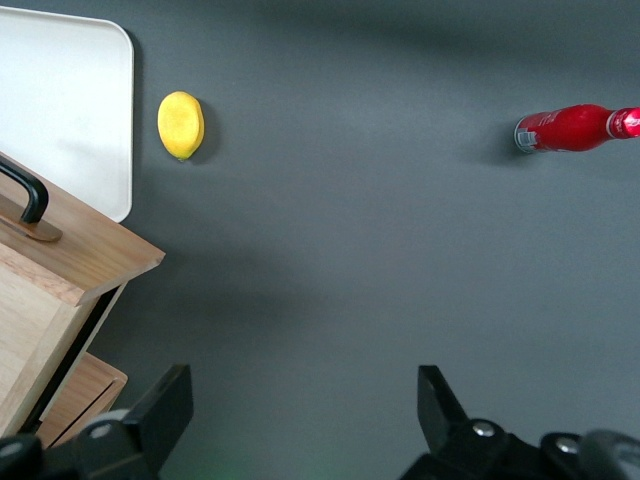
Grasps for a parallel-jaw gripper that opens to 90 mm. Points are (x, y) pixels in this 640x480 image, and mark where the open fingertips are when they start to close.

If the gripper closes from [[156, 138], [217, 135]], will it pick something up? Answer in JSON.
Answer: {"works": true}

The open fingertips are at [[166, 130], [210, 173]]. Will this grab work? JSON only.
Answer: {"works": false, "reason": "finger_hits_object"}

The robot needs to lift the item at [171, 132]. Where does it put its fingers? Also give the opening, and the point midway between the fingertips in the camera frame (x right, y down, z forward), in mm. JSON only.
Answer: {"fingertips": [[153, 116], [216, 137]], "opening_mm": 89, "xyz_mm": [-189, -154, 520]}

